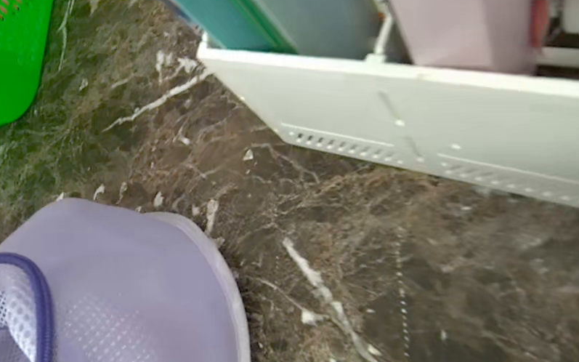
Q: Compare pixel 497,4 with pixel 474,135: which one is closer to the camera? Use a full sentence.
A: Of pixel 497,4 and pixel 474,135, the shallower in depth is pixel 497,4.
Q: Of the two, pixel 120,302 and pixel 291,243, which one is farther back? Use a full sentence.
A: Of pixel 120,302 and pixel 291,243, the more distant from the viewpoint is pixel 291,243.
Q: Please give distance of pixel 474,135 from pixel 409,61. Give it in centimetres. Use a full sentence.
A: As the crow flies, pixel 474,135 to pixel 409,61 is 4 centimeters.
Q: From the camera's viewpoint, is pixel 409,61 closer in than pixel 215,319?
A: Yes
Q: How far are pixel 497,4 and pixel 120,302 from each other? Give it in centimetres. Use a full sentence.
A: A straight line from pixel 497,4 to pixel 120,302 would be 17 centimeters long.
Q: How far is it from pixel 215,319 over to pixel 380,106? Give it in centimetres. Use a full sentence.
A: The distance from pixel 215,319 to pixel 380,106 is 13 centimeters.
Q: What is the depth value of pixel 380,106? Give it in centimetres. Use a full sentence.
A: Relative to the camera, pixel 380,106 sits at a depth of 19 centimeters.
